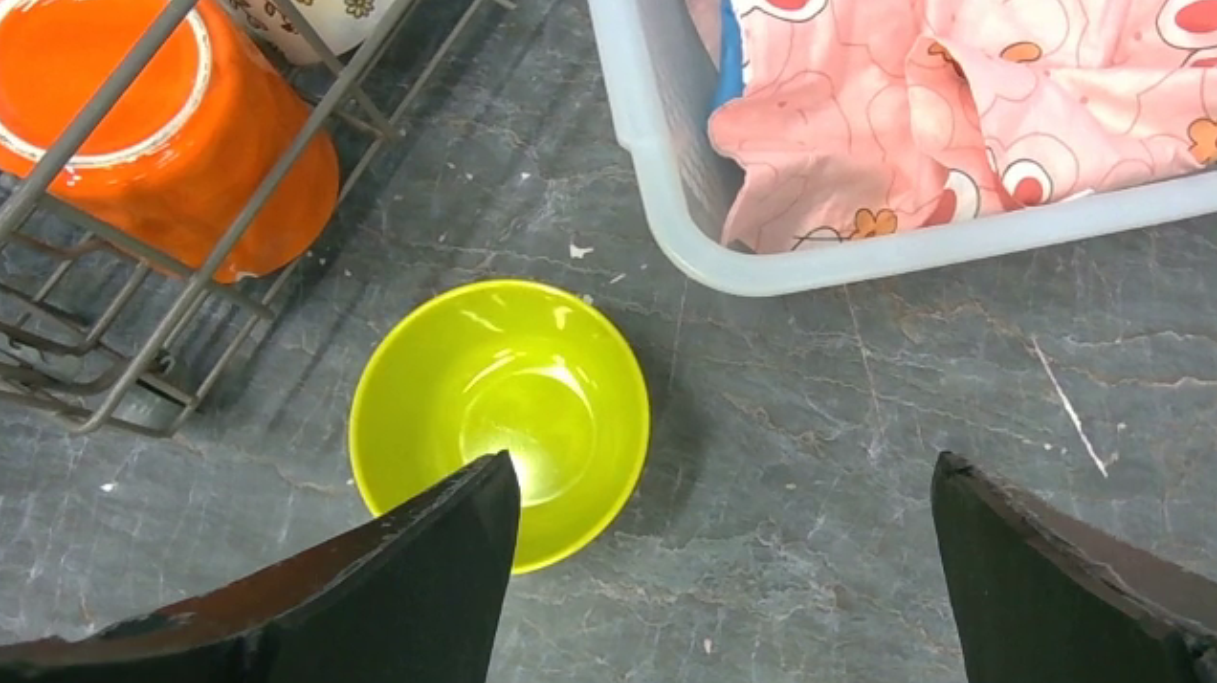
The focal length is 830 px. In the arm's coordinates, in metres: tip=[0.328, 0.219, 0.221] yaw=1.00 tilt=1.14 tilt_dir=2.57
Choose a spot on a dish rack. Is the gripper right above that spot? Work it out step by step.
Dish rack: at (85, 331)
Spot straight below the gripper: (722, 541)
Offset right in the picture ~ -0.268 m
Offset up in the picture ~ 0.083 m
Picture right, in the arm's axes = (cos(yaw), sin(yaw)) = (cos(1.00), sin(1.00)) = (0.540, 0.841)
Picture up, in the arm's axes = (-sin(yaw), cos(yaw)) = (-0.841, 0.540)
Move = offset right * picture right + offset up * picture up = -0.268 * (0.540, 0.841) + 0.083 * (-0.841, 0.540) = (-0.215, -0.181) m
Goal = tip + move = (0.328, 0.219) + (-0.215, -0.181) = (0.113, 0.038) m
Distance to move = sqrt((-0.215)**2 + (-0.181)**2) = 0.281 m
Lined up (within 0.02 m)? 0.281 >= 0.02, so no
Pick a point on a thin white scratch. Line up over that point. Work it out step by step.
Thin white scratch: at (1032, 337)
Spot straight below the gripper: (722, 541)
Offset right in the picture ~ 0.140 m
Offset up in the picture ~ 0.091 m
Picture right, in the arm's axes = (cos(yaw), sin(yaw)) = (cos(1.00), sin(1.00)) = (0.540, 0.841)
Picture up, in the arm's axes = (-sin(yaw), cos(yaw)) = (-0.841, 0.540)
Move = offset right * picture right + offset up * picture up = 0.140 * (0.540, 0.841) + 0.091 * (-0.841, 0.540) = (-0.001, 0.167) m
Goal = tip + move = (0.328, 0.219) + (-0.001, 0.167) = (0.327, 0.386) m
Distance to move = sqrt((-0.001)**2 + 0.167**2) = 0.167 m
Already lined up (within 0.02 m)? 0.167 >= 0.02, so no
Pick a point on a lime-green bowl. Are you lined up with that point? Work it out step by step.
Lime-green bowl: at (502, 370)
Spot straight below the gripper: (722, 541)
Offset right in the picture ~ -0.094 m
Offset up in the picture ~ 0.071 m
Picture right, in the arm's axes = (cos(yaw), sin(yaw)) = (cos(1.00), sin(1.00)) = (0.540, 0.841)
Picture up, in the arm's axes = (-sin(yaw), cos(yaw)) = (-0.841, 0.540)
Move = offset right * picture right + offset up * picture up = -0.094 * (0.540, 0.841) + 0.071 * (-0.841, 0.540) = (-0.110, -0.041) m
Goal = tip + move = (0.328, 0.219) + (-0.110, -0.041) = (0.218, 0.178) m
Distance to move = sqrt((-0.110)**2 + (-0.041)**2) = 0.117 m
Lined up (within 0.02 m)? 0.117 >= 0.02, so no
